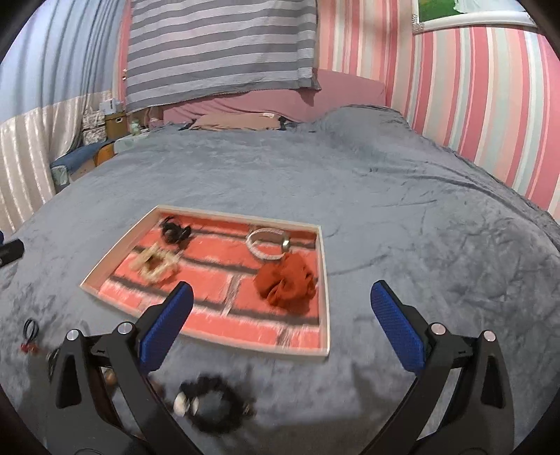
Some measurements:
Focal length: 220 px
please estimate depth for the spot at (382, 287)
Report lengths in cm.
10.1cm.
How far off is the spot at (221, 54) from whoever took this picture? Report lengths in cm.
132.7cm.
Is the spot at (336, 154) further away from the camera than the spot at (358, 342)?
Yes.
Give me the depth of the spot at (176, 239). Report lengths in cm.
33.9cm.
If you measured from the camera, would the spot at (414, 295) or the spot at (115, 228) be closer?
The spot at (414, 295).
